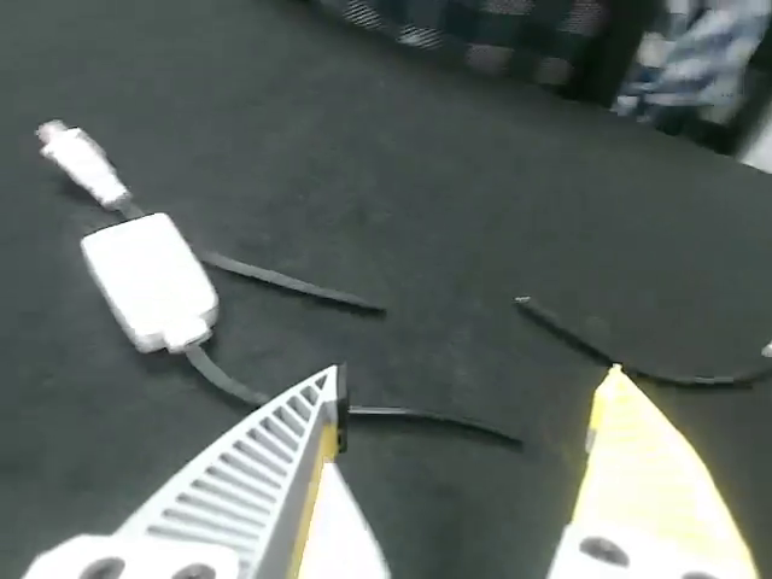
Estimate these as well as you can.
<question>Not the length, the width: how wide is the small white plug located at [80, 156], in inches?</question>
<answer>~0.8 inches.</answer>
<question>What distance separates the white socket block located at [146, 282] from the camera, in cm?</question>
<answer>~19.7 centimetres.</answer>
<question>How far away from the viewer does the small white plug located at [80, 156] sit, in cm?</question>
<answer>~23.7 centimetres.</answer>
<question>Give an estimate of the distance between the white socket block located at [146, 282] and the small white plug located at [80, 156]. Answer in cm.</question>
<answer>~8.2 centimetres.</answer>
